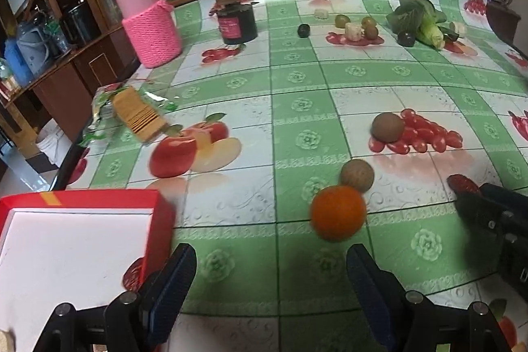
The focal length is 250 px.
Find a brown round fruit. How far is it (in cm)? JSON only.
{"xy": [357, 175], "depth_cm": 14.9}
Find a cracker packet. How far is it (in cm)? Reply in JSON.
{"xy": [138, 115], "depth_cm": 24.1}
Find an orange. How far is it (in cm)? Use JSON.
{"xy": [338, 212], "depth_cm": 12.9}
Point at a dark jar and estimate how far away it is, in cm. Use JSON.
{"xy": [238, 22], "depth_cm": 31.3}
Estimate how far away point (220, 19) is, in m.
0.315
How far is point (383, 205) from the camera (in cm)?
15.5
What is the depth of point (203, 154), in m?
0.207
